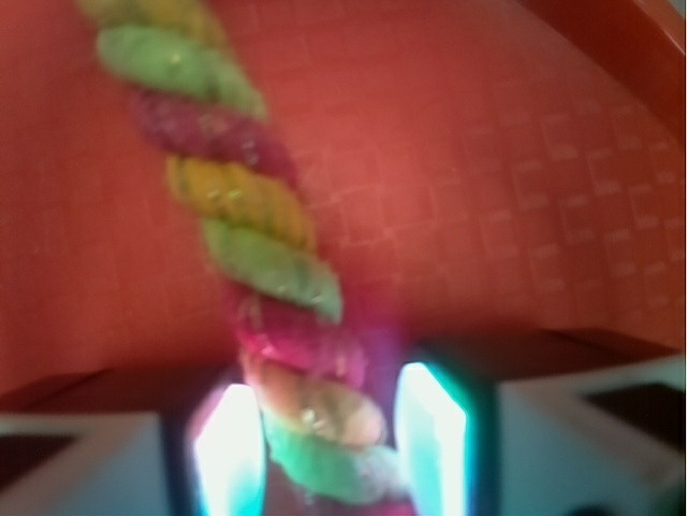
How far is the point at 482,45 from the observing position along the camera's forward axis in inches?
2.44

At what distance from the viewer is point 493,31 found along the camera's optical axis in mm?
62

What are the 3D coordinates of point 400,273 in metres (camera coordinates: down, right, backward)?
(0.002, 0.013, -0.062)

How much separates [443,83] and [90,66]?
0.06m

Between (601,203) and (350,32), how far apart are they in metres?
0.06

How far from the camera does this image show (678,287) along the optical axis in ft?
0.21

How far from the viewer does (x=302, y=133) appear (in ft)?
0.20

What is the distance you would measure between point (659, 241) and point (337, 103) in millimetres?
69

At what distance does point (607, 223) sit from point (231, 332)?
7.3cm

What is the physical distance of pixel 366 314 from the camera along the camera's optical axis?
6.1 cm

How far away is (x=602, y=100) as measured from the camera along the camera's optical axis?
64mm

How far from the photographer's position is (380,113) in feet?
0.20

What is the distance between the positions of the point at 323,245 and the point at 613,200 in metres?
0.06

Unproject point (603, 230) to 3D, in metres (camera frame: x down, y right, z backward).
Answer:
(-0.006, 0.053, -0.064)

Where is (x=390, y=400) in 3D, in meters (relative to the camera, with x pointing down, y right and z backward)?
(0.025, 0.011, -0.063)

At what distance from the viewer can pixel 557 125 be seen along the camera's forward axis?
63mm

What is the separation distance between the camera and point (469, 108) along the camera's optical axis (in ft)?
0.20

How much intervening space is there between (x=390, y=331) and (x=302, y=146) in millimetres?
35
